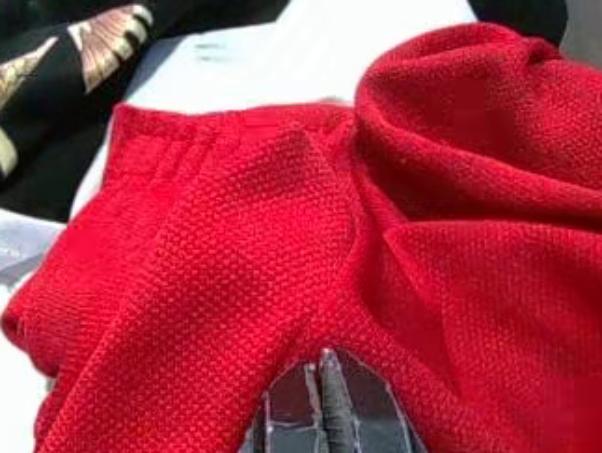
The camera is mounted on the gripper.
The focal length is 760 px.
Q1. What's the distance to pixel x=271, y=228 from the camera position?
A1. Around 11.0 centimeters.

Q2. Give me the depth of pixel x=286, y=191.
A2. Roughly 11.5 centimeters from the viewpoint.

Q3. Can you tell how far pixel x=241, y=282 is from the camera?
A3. 10.4 centimeters.

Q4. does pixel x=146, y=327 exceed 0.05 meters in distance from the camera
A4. Yep.

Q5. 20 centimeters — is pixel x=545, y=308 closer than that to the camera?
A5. Yep.

